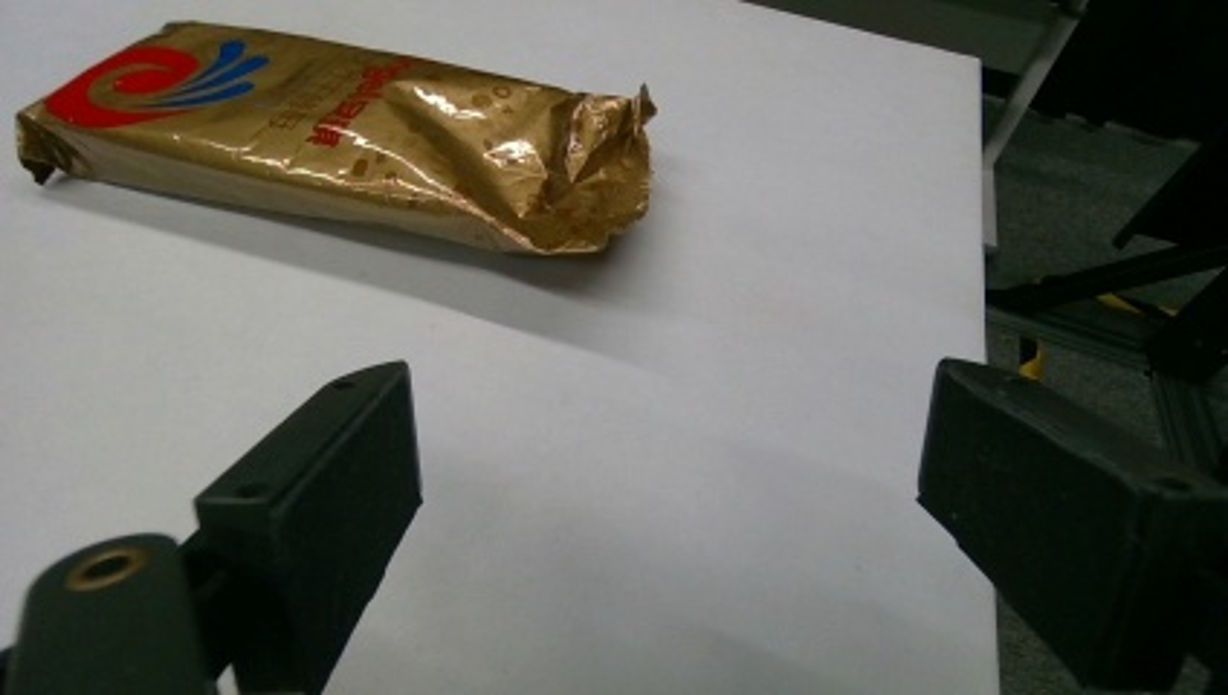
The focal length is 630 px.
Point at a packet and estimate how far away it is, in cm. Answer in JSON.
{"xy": [348, 131], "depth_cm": 18.0}
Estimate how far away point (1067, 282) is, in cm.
115.8
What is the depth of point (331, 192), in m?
0.175
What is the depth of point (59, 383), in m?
0.152
